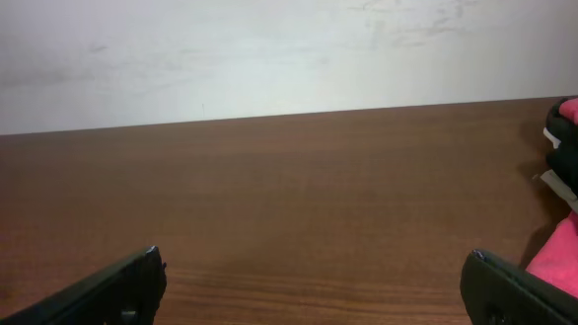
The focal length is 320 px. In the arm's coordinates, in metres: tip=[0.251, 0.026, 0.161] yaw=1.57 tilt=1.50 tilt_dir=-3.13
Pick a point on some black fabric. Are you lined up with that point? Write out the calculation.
Black fabric: pixel (562, 126)
Where the gripper would land if lowered straight down: below the image
Offset right in the image ≈ 0.290 m
Offset up in the image ≈ 0.288 m
Image right, in the arm's axes = (cos(yaw), sin(yaw)) = (cos(1.57), sin(1.57)) = (0.001, 1.000)
Image up, in the arm's axes = (-sin(yaw), cos(yaw)) = (-1.000, 0.001)
Move = offset right * image right + offset up * image up = 0.290 * (0.001, 1.000) + 0.288 * (-1.000, 0.001) = (-0.288, 0.290) m
Target = tip + move = (0.251, 0.026) + (-0.288, 0.290) = (-0.037, 0.316) m
Distance to move = sqrt((-0.288)^2 + 0.290^2) = 0.409 m
Lined up (within 0.02 m)? 0.409 >= 0.02, so no
